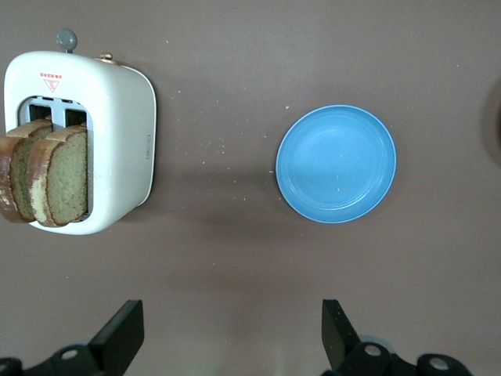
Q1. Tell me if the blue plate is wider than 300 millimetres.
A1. no

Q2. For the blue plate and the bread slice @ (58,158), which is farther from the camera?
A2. blue plate

